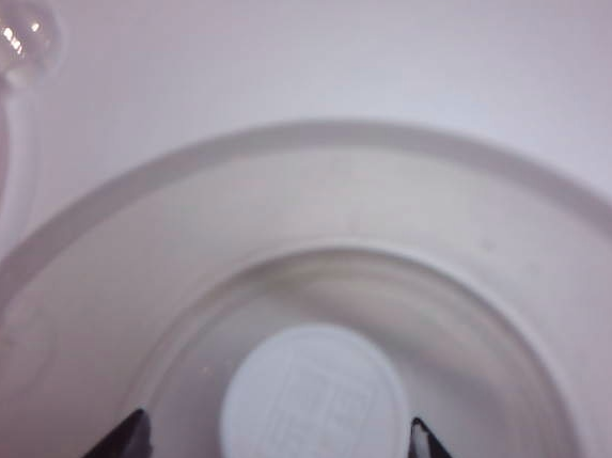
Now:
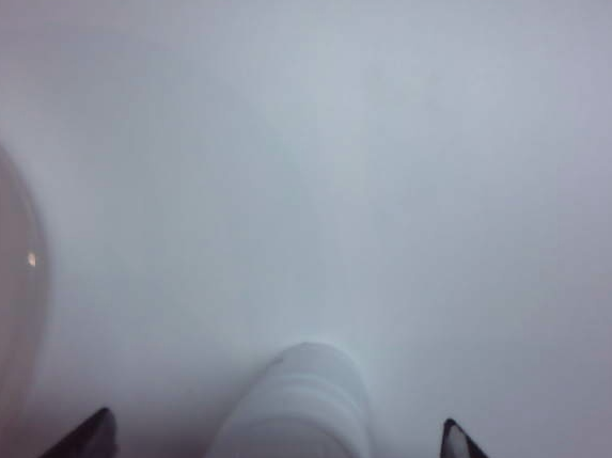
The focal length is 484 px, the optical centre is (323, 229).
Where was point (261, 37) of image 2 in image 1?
out of view
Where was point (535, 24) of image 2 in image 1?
out of view
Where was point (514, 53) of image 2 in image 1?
out of view
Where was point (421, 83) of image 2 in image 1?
out of view
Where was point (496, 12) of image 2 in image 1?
out of view
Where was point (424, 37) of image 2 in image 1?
out of view
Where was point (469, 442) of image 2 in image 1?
on the gripper
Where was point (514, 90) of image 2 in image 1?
out of view
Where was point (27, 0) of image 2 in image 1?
out of view
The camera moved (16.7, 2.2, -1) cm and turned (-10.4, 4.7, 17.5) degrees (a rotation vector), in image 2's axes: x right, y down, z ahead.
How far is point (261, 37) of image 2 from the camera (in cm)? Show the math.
Match in image 1: out of view, so can't triangulate
Depth by eye ≈ 15.5 cm
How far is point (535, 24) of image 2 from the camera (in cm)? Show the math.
Match in image 1: out of view, so can't triangulate
Depth by eye ≈ 15.0 cm
